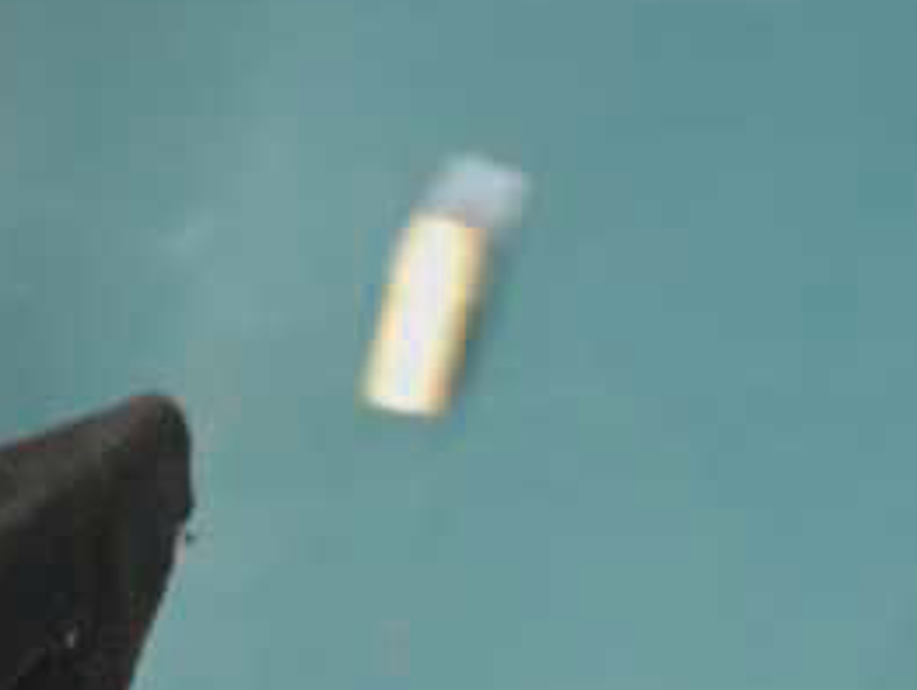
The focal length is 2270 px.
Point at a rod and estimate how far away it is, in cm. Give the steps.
Location: (428, 306)
Edge pixels: (390, 411), (485, 159)
Apparent size = sqrt((485 - 390)^2 + (411 - 159)^2) = 269 px
Actual size: about 3.6 cm
Depth = focal length * actual size / apparent size = 2270 * 3.6 / 269 = 30.4 cm
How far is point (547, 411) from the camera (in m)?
0.305
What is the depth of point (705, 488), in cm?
30.7
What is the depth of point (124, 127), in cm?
29.8
